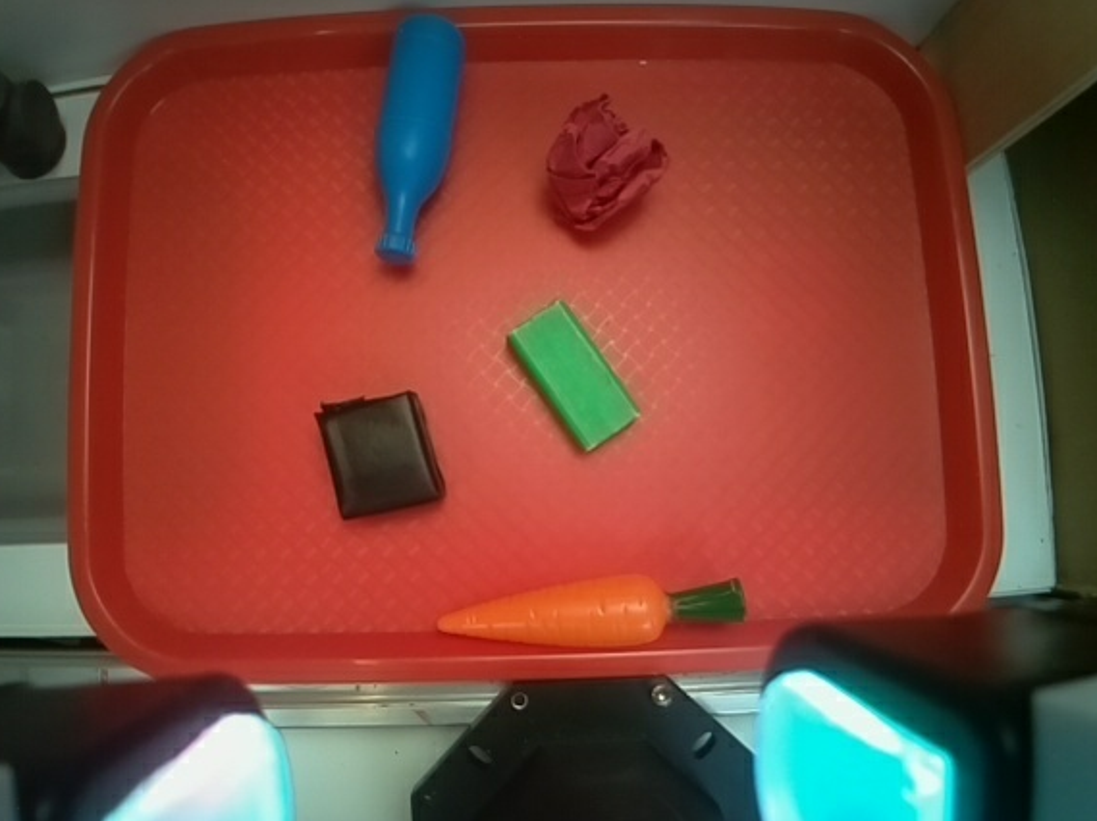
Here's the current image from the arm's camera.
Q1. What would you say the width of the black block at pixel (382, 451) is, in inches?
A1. Maybe 1.8 inches.

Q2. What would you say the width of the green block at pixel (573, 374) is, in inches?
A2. Maybe 1.3 inches.

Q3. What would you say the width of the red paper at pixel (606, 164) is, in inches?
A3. Maybe 1.8 inches.

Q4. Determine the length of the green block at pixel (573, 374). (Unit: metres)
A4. I'd say 0.064 metres.

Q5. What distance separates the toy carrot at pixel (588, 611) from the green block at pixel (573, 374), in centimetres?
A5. roughly 10.3 centimetres

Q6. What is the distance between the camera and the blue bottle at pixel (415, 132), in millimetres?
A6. About 278 millimetres from the camera.

